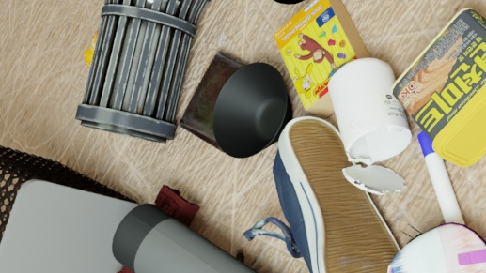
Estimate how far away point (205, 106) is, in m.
1.146
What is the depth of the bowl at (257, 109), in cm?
108.6
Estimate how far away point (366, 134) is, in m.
0.906
